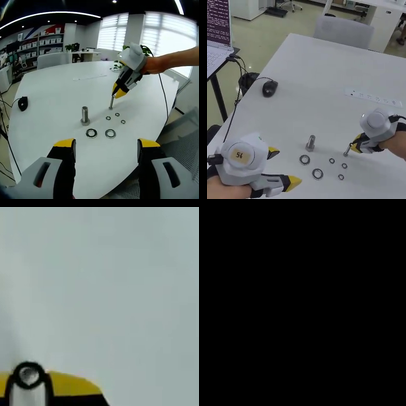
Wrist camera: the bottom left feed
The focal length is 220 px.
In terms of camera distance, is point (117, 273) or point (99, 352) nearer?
point (99, 352)

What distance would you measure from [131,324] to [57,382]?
15.3cm

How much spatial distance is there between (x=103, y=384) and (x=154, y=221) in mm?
242

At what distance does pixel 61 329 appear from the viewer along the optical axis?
0.673 ft

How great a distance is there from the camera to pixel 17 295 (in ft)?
0.648

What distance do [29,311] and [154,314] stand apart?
14.4cm

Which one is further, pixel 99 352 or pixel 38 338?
pixel 99 352

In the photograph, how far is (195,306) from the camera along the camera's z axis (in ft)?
0.959

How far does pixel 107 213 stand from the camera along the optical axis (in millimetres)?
281

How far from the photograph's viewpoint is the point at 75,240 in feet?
0.802

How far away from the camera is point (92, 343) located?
214mm

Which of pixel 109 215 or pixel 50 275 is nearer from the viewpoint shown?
pixel 50 275

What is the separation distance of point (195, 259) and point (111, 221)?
155 mm

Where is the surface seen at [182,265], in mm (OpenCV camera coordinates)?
(126, -55, 307)

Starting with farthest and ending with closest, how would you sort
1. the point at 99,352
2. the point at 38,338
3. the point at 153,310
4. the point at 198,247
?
the point at 198,247
the point at 153,310
the point at 99,352
the point at 38,338

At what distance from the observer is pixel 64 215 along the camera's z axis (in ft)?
0.825

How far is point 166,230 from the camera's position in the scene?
321 millimetres

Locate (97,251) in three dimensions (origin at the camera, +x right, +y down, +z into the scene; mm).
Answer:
(-1, -63, 251)

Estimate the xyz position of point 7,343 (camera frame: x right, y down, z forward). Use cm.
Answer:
(-7.9, 3.5, 18.0)

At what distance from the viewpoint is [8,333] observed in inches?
7.22

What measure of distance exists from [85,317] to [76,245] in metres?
0.084

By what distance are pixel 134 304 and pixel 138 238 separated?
3.82 inches

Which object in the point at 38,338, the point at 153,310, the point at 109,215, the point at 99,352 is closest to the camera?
the point at 38,338
